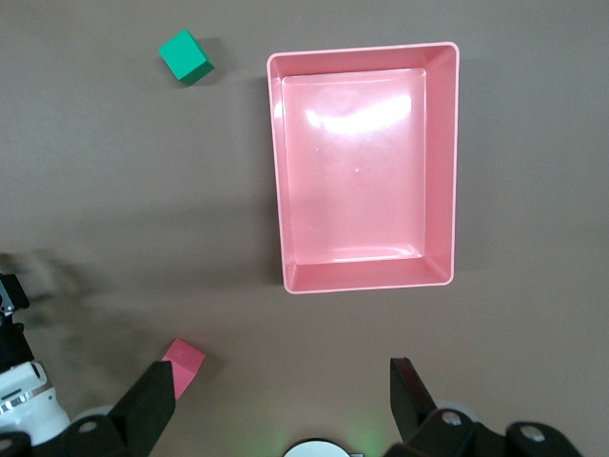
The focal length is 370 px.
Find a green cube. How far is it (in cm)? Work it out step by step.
Position in the image: (186, 59)
Opposite edges: (171, 69), (200, 48)
Span in pixels = √((200 − 171)² + (69 − 48)²) = 36 px
Actual span ≈ 5.0 cm
Distance from the camera = focal length × actual span ÷ span in pixels = 370 × 5.0 ÷ 36 = 51.4 cm
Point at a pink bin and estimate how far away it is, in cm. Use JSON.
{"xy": [364, 118], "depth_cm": 56.3}
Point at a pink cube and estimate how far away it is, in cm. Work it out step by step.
Position in the image: (185, 357)
Opposite edges: (162, 358), (193, 378)
Span in pixels = √((193 − 162)² + (378 − 358)²) = 37 px
Actual span ≈ 6.1 cm
Distance from the camera = focal length × actual span ÷ span in pixels = 370 × 6.1 ÷ 37 = 61.0 cm
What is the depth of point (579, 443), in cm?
69.9
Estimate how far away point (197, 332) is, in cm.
65.0
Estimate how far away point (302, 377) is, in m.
0.670
